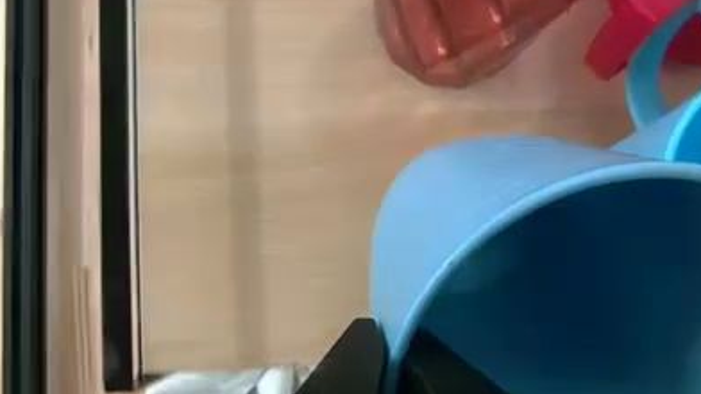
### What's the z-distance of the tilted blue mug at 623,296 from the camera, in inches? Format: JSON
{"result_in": 5.5}

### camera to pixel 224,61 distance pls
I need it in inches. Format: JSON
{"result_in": 10.3}

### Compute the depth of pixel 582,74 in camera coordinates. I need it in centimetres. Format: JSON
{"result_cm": 26.4}

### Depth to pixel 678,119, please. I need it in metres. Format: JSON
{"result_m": 0.166}

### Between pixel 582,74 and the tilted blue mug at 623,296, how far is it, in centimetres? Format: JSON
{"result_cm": 15.2}

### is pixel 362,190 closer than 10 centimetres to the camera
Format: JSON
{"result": false}

